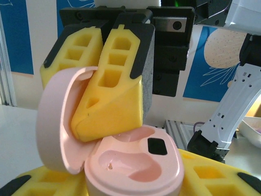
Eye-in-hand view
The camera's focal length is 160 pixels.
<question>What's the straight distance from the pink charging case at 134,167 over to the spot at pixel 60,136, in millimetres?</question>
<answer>32</answer>
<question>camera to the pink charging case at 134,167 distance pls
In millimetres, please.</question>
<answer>66</answer>
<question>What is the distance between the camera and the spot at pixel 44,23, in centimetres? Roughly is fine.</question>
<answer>60</answer>
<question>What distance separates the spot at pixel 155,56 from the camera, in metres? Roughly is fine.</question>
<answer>0.12</answer>
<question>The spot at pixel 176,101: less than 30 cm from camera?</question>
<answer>Nope</answer>
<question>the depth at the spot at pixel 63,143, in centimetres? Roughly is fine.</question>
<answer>6</answer>
